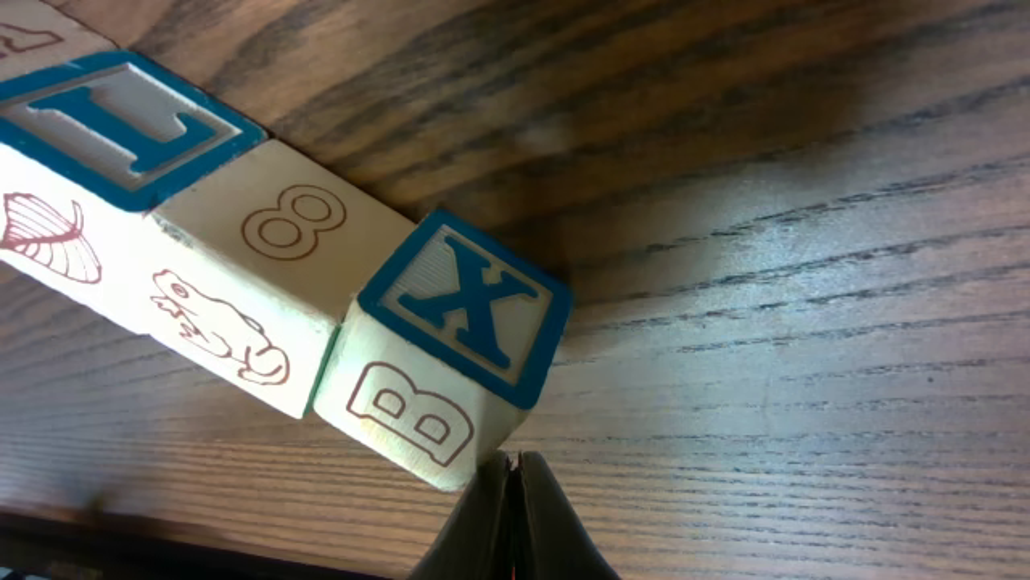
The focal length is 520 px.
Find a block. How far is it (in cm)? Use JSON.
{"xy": [441, 356], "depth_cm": 7.5}
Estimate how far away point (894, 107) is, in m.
0.066
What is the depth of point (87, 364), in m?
0.175
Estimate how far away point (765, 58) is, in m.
0.067
